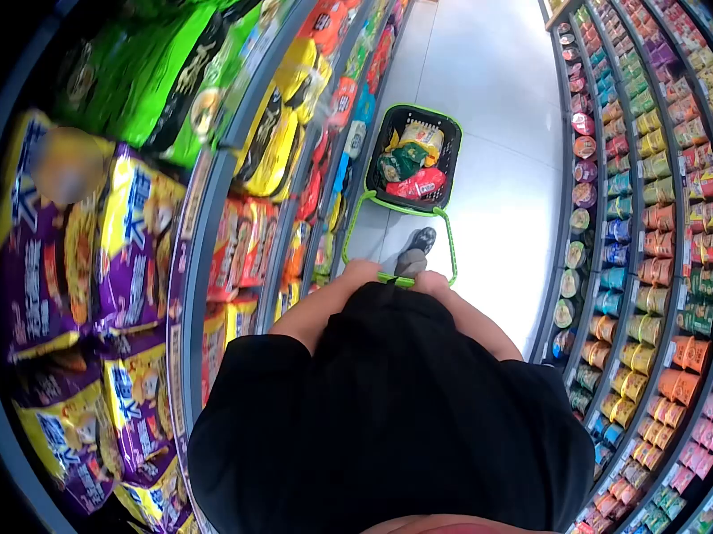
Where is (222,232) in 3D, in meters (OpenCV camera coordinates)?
(-0.229, -0.059, 0.426)

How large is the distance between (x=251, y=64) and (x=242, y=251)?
342 mm

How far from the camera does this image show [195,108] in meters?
0.24

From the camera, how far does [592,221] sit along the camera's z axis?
1156 millimetres

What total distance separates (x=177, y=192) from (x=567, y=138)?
6.985ft

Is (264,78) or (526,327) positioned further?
(526,327)

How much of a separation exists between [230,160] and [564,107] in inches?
86.75

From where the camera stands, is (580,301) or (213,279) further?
(580,301)

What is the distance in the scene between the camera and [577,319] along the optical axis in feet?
3.87

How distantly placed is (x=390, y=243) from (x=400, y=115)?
27.33 inches

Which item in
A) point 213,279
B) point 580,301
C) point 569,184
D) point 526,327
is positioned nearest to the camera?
point 213,279

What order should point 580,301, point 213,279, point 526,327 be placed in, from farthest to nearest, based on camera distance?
point 526,327, point 580,301, point 213,279

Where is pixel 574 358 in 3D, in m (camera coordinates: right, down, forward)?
(1.179, 0.499, 1.079)

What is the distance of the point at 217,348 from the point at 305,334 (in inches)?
8.04

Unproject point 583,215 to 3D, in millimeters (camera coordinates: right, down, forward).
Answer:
(1335, -318, 1187)

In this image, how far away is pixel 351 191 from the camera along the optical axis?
1346mm

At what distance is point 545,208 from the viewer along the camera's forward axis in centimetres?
149.9

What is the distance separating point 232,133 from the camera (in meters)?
0.33

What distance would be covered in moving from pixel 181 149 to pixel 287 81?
41.2cm

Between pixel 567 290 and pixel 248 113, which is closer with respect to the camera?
pixel 248 113

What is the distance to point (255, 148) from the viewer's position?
423 mm

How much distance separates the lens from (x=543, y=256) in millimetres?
1519

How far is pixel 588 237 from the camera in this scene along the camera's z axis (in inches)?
49.22
